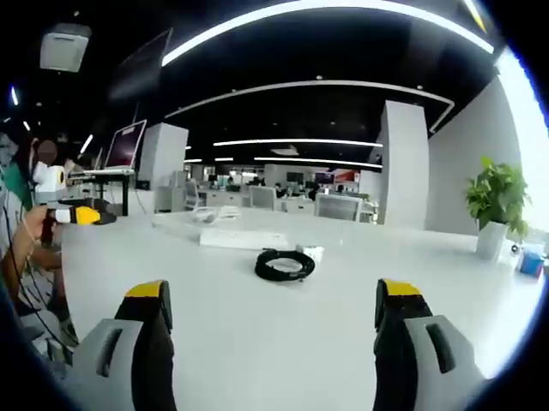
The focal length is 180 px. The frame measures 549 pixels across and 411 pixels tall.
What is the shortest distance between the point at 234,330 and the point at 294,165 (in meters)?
4.872

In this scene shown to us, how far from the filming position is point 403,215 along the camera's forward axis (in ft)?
6.831

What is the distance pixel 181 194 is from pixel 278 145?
2707mm

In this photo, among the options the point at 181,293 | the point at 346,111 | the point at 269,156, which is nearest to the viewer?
the point at 181,293

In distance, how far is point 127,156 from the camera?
24.15 inches

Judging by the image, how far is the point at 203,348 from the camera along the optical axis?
11.5cm

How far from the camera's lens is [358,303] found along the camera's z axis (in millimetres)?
212

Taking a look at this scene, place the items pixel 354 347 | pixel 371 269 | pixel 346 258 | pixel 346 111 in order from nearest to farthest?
pixel 354 347 < pixel 371 269 < pixel 346 258 < pixel 346 111

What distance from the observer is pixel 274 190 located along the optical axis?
251.8cm

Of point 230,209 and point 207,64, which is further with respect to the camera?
point 207,64

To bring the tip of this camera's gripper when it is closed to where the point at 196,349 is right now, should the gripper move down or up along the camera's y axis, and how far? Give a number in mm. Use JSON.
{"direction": "down", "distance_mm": 71}

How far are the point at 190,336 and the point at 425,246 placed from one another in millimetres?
880

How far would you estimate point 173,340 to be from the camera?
0.368 ft

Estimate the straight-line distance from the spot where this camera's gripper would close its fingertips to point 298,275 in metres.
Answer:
0.151

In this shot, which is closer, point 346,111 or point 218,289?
point 218,289

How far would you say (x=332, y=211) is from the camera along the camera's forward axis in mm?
1644

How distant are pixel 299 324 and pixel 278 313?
0.099 ft

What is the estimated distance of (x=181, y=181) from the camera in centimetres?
381.1

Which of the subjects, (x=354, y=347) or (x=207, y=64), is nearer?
(x=354, y=347)

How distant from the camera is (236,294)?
0.224 meters

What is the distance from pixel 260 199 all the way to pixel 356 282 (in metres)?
2.371

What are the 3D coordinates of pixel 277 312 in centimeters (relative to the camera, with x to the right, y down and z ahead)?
(0.5, 13.0, 19.1)

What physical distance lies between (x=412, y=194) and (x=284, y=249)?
2.539 meters

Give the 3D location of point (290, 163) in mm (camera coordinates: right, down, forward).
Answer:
(464, -1131, 4835)

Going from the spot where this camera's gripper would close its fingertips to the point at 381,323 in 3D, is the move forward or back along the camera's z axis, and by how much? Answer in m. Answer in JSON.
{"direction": "back", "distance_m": 0.062}

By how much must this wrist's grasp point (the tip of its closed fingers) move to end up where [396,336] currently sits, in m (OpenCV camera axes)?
(0.040, 0.000, -0.081)

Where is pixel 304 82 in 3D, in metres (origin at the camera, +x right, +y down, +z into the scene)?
(0.499, -1.993, 2.419)
